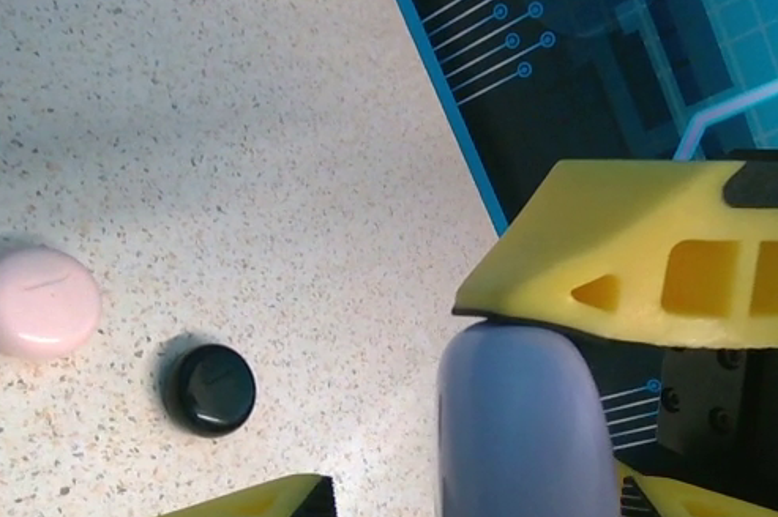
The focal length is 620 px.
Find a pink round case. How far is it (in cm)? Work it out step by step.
Position in the image: (32, 303)
Endpoints: (24, 248), (43, 358)
Size in pixels = sqrt((43 - 24)^2 + (358 - 248)^2) = 112 px
True size: about 4.8 cm
Distance from the camera = focal length * true size / size in pixels = 620 * 4.8 / 112 = 26.6 cm
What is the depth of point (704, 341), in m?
0.085
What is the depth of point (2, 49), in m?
0.294
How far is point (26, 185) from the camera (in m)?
0.284
